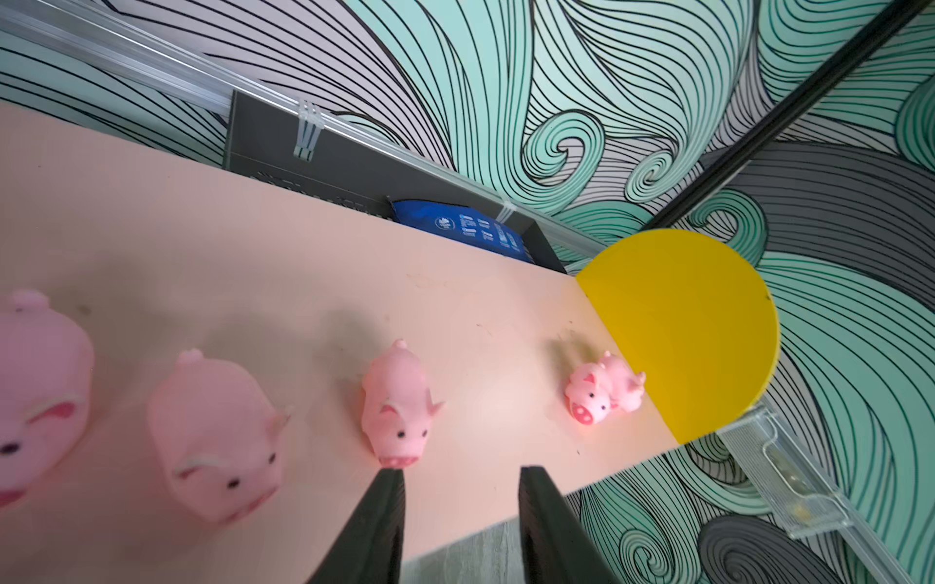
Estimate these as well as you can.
Prompt: If this photo were rotated 180 degrees, which side of the pink pig near (215,422) would the small pig near (401,410) be on: right or left?
Response: Left.

Prompt: Which should a helper touch first if told to work through the objects from right to left in this photo, the pink pig near (215,422) or the small pig near (401,410)?
Response: The small pig.

